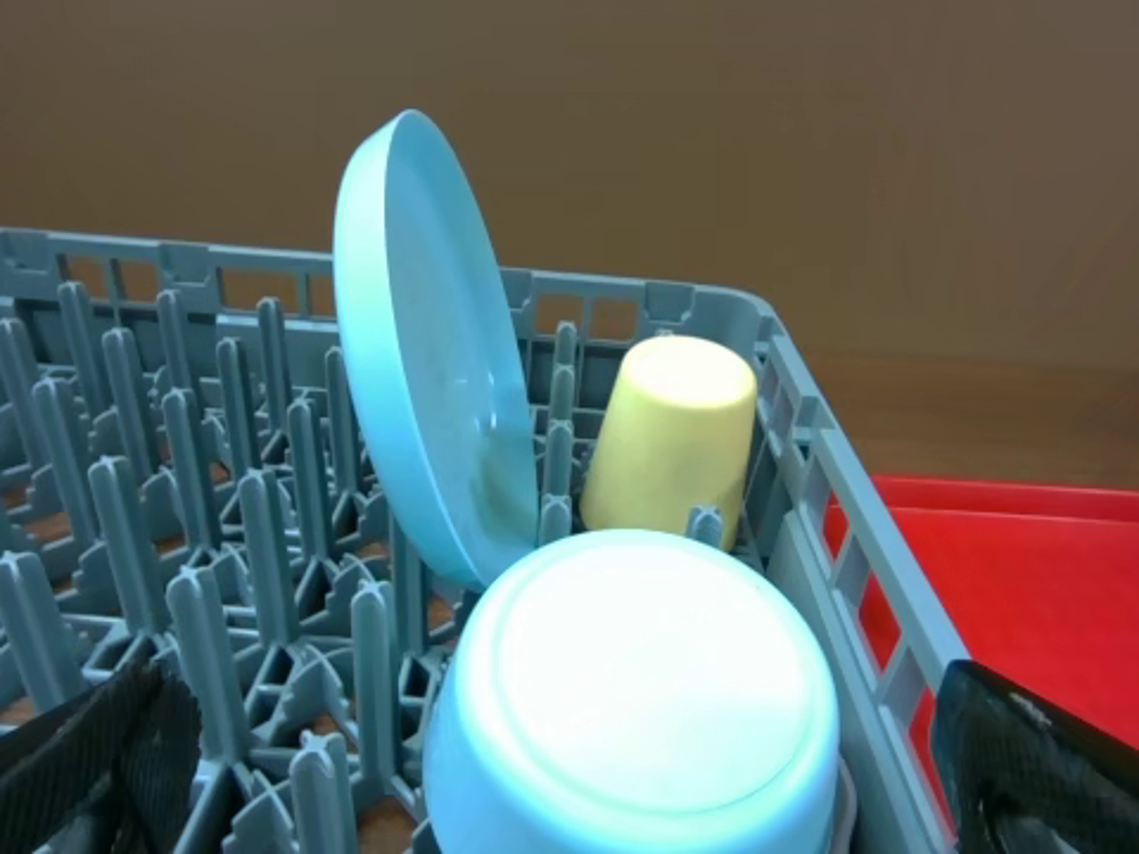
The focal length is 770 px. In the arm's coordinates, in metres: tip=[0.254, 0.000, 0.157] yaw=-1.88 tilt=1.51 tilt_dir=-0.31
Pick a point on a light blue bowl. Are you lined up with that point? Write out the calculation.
Light blue bowl: at (634, 689)
Where the gripper would land, going straight down: below the picture
Offset right in the picture ~ 0.024 m
Offset up in the picture ~ 0.066 m
Picture right, in the arm's axes = (cos(yaw), sin(yaw)) = (cos(-1.88), sin(-1.88)) = (-0.304, -0.953)
Picture up, in the arm's axes = (-sin(yaw), cos(yaw)) = (0.953, -0.304)
Move = offset right * picture right + offset up * picture up = 0.024 * (-0.304, -0.953) + 0.066 * (0.953, -0.304) = (0.056, -0.043) m
Goal = tip + move = (0.254, 0.000) + (0.056, -0.043) = (0.310, -0.043) m
Length of the move = sqrt(0.056**2 + (-0.043)**2) = 0.071 m
Lined up (within 0.02 m)? 0.071 >= 0.02, so no
